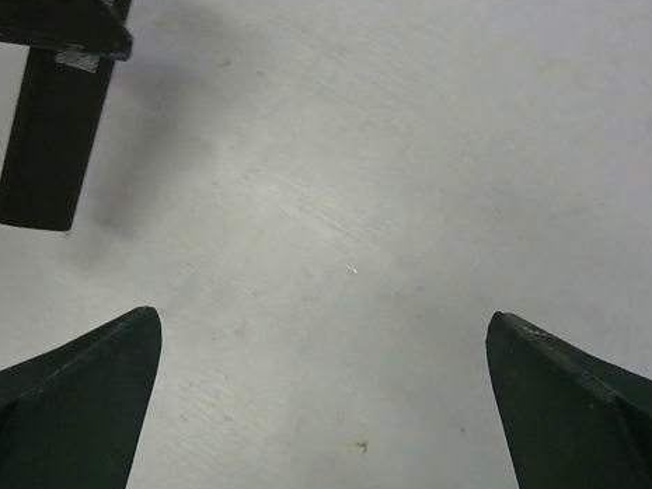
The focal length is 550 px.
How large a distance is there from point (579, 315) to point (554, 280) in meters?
0.03

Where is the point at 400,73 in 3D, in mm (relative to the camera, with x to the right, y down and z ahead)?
(49, -113, 364)

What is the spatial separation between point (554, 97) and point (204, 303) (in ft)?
0.86

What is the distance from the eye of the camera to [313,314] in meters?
0.34

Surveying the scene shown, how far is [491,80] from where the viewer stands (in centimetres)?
36.1

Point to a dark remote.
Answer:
(45, 156)

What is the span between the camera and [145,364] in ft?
0.44

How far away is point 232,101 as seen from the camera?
14.41 inches

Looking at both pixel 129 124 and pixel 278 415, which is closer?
pixel 278 415

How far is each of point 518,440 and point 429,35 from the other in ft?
1.01

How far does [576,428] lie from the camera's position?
0.307 feet

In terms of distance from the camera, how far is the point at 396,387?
1.094ft

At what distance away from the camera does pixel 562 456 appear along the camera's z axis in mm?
99

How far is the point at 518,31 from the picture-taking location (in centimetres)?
36.6

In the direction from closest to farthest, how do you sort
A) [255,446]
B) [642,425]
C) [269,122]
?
[642,425], [255,446], [269,122]

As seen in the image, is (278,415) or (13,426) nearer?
(13,426)

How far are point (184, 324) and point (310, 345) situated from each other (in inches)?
3.15

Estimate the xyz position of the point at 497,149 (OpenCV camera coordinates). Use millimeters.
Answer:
(110, -61, 354)
